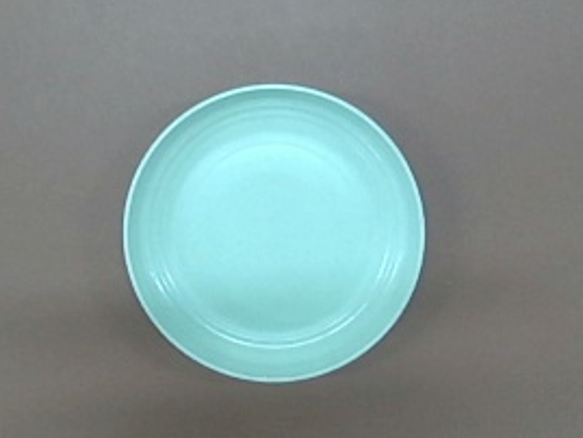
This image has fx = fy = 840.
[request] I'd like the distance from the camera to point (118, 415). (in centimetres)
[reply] 59.1 cm
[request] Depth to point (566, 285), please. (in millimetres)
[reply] 589 mm
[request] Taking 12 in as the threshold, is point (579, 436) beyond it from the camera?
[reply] Yes
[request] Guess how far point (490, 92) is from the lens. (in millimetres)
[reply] 570 mm
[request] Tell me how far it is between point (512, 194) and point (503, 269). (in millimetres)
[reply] 53 mm
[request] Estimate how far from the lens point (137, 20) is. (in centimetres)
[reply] 55.6 cm
